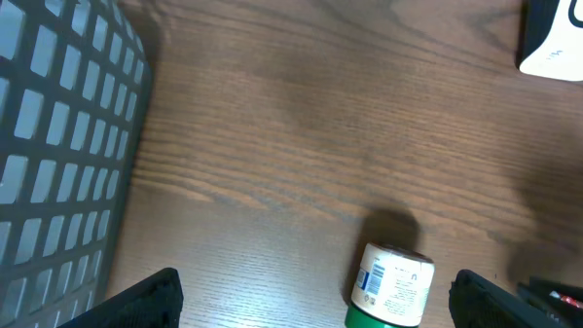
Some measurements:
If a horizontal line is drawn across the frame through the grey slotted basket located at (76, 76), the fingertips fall below it.
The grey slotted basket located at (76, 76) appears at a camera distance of 20.3 centimeters.
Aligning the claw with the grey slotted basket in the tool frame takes 15.4 centimeters to the left and 4.1 centimeters up.
